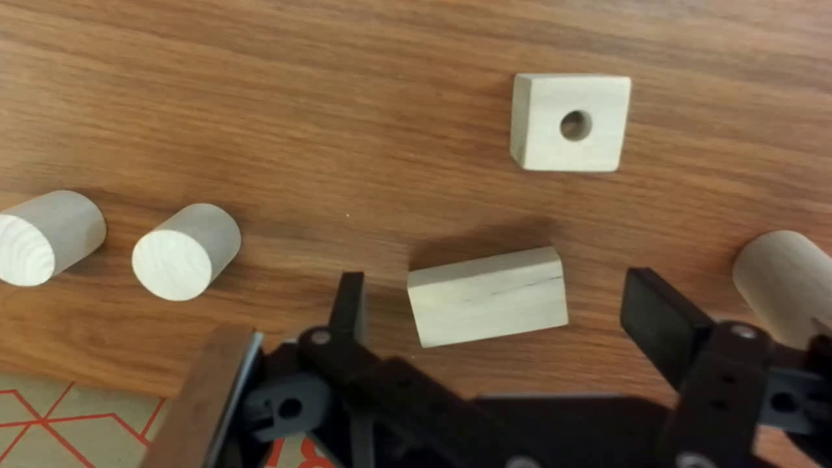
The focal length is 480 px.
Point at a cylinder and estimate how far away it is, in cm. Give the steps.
Position in the image: (183, 252)
Edges: (166, 221), (209, 283)
Size in the image = √((209 - 166)² + (283 - 221)²) = 75 px
Physical size ≈ 2.7 cm
Distance from the camera = focal length · physical size / size in the image = 480 · 2.7 / 75 = 17.3 cm
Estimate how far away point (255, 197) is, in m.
0.197
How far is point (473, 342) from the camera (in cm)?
21.9
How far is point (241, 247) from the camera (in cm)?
20.6
